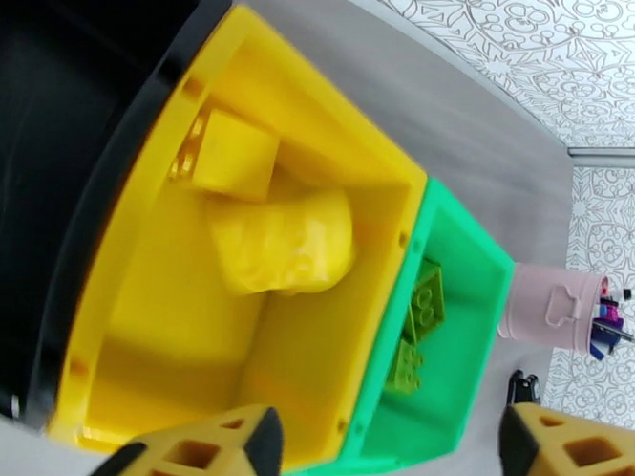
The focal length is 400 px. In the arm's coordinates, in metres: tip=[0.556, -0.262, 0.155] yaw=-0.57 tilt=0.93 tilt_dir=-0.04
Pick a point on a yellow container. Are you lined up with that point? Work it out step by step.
Yellow container: pixel (168, 349)
Where the gripper would land if lowered vertically: (179, 325)
Gap right in the image ≈ -0.008 m
Gap up in the image ≈ -0.012 m
Image right, in the arm's axes = (cos(yaw), sin(yaw)) = (cos(-0.57), sin(-0.57)) = (0.842, -0.540)
Image up, in the arm's axes = (-sin(yaw), cos(yaw)) = (0.540, 0.842)
Move = gap right * image right + gap up * image up = -0.008 * (0.842, -0.540) + (-0.012) * (0.540, 0.842) = (-0.013, -0.006) m
Target = tip + move = (0.556, -0.262) + (-0.013, -0.006) = (0.543, -0.268) m
Length of the move = sqrt((-0.013)^2 + (-0.006)^2) = 0.014 m
Lined up (within 0.02 m)? 0.014 < 0.02, so yes
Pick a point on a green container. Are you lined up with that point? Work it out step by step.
Green container: pixel (395, 432)
Where the gripper would land if lowered vertically: (179, 325)
Gap right in the image ≈ 0.134 m
Gap up in the image ≈ -0.101 m
Image right, in the arm's axes = (cos(yaw), sin(yaw)) = (cos(-0.57), sin(-0.57)) = (0.842, -0.540)
Image up, in the arm's axes = (-sin(yaw), cos(yaw)) = (0.540, 0.842)
Move = gap right * image right + gap up * image up = 0.134 * (0.842, -0.540) + (-0.101) * (0.540, 0.842) = (0.058, -0.157) m
Target = tip + move = (0.556, -0.262) + (0.058, -0.157) = (0.614, -0.419) m
Length of the move = sqrt(0.058^2 + (-0.157)^2) = 0.167 m
Lined up (within 0.02 m)? 0.167 >= 0.02, so no
